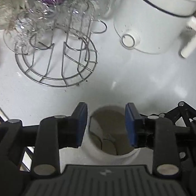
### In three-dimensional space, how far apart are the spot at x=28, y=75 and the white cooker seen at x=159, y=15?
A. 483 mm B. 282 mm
B

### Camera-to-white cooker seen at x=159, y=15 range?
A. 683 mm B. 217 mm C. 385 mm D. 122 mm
C

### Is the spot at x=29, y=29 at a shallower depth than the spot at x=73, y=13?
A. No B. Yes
B

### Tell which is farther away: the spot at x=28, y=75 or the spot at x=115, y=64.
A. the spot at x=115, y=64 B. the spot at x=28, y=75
A

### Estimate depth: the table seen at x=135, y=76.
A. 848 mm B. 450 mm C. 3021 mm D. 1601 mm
B

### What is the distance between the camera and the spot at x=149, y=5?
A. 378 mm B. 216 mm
A

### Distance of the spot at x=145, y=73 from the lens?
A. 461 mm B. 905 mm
A

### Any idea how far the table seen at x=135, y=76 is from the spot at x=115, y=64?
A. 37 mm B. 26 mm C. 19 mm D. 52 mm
D

